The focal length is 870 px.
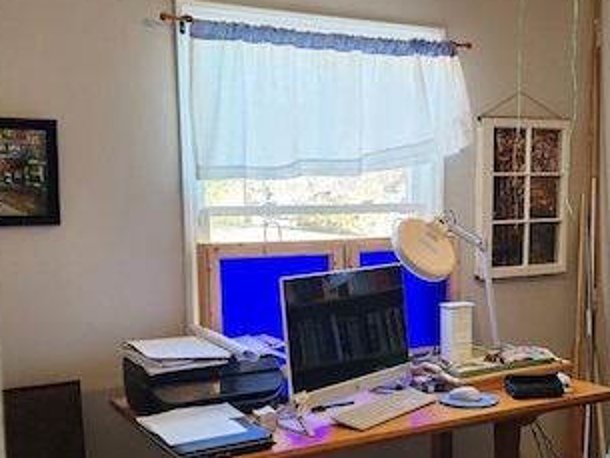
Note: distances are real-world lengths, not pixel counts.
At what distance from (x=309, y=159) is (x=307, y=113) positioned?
0.17m

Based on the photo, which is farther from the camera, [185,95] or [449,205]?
[449,205]

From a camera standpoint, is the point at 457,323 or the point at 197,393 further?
the point at 457,323

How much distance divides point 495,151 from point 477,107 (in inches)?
8.1

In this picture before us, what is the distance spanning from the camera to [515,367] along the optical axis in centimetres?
318

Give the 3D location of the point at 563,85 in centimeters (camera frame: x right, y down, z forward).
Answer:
(118, -65, 396)

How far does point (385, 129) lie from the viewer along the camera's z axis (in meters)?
3.46

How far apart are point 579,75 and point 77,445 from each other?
8.87 feet

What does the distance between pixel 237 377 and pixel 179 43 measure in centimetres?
118

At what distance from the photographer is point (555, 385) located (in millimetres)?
2967

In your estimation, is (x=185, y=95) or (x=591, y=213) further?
(x=591, y=213)

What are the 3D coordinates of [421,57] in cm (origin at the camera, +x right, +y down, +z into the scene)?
(47, -68, 351)

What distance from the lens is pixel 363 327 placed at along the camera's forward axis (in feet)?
9.47

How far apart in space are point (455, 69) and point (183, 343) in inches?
62.2

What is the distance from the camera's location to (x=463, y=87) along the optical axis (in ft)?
11.8

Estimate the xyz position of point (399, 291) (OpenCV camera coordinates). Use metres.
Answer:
(0.33, 0.22, 3.03)

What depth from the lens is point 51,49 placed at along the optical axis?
2950 mm

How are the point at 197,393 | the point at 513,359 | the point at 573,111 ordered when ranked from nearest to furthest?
the point at 197,393, the point at 513,359, the point at 573,111

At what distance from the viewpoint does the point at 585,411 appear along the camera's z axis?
3934mm

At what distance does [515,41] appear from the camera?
12.5ft

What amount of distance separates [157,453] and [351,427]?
2.87ft

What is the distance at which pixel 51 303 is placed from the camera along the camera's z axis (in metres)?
2.97

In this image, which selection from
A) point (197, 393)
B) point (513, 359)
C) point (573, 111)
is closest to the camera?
point (197, 393)
